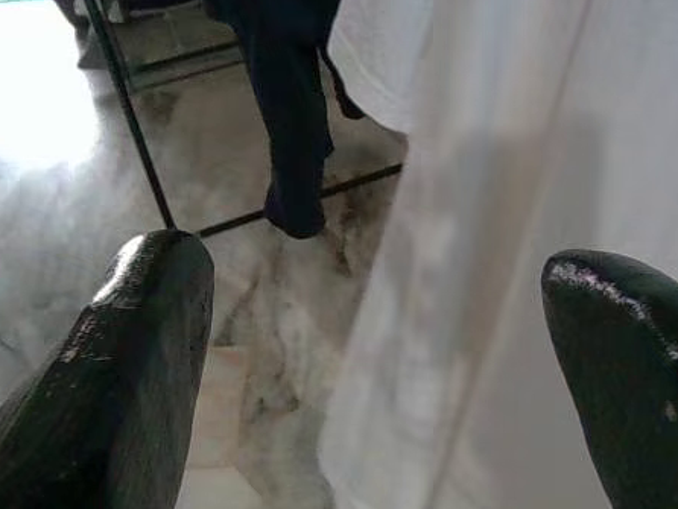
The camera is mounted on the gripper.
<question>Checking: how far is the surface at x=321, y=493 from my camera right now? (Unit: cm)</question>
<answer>81.1 centimetres</answer>
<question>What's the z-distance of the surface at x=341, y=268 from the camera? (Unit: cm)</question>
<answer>107.5 centimetres</answer>
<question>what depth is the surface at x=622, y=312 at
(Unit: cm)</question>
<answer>7.9 centimetres</answer>
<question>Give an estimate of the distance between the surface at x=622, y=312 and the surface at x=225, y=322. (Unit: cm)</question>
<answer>96.6 centimetres</answer>
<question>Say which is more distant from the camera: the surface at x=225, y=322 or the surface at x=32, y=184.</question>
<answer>The surface at x=32, y=184</answer>
